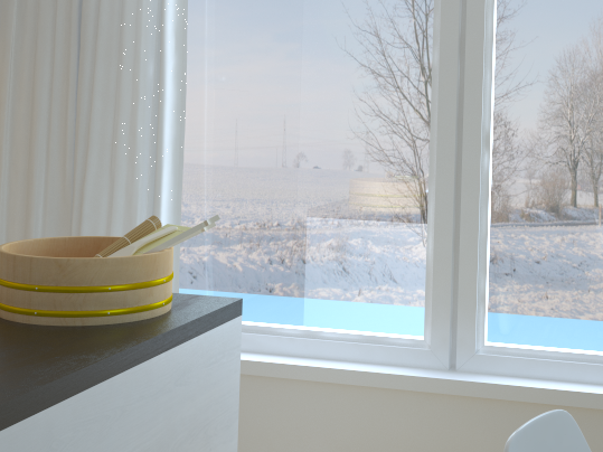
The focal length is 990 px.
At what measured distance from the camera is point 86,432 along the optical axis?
71.4 inches

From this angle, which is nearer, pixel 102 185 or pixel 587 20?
pixel 587 20

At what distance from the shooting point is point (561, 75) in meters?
3.22

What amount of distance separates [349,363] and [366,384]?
0.43 feet

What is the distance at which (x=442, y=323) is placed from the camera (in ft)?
11.2

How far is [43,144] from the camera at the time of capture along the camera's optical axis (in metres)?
3.68

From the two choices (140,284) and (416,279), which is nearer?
(140,284)

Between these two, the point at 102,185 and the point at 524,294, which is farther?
the point at 102,185

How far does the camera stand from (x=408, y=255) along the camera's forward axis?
3.45 m

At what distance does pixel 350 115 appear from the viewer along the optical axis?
11.4 feet

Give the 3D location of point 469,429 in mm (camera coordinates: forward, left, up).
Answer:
(3346, -557, -666)

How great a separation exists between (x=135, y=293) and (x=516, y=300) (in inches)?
62.9

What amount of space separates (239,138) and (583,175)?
4.04 feet

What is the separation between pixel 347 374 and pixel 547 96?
1.15 metres

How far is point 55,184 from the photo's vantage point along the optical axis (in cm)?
368

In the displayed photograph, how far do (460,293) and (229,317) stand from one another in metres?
1.22

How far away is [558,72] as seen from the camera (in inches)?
127

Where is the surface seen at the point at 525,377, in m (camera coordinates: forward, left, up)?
(3.33, -0.74, -0.50)

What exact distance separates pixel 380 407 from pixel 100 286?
5.14 ft

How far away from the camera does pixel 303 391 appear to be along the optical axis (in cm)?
352

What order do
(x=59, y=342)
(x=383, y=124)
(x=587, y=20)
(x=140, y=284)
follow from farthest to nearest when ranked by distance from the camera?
(x=383, y=124) > (x=587, y=20) > (x=140, y=284) > (x=59, y=342)

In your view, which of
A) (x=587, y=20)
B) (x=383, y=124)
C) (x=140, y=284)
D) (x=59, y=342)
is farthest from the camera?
(x=383, y=124)

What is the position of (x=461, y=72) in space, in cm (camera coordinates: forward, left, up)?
(335, -55, 53)
